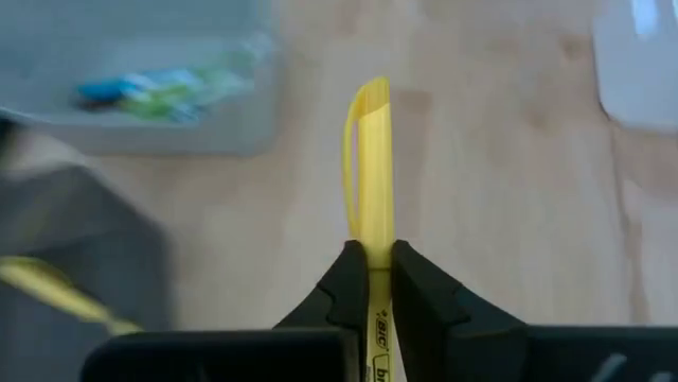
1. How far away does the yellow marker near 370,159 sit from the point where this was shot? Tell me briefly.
Looks like 98 millimeters.
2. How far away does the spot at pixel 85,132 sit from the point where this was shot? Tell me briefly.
Looks like 236 millimeters.
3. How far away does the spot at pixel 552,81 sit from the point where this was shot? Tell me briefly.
Looks like 287 millimeters.
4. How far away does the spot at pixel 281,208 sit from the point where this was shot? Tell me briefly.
Looks like 256 millimeters.
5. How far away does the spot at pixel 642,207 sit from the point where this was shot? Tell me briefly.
Looks like 245 millimeters.
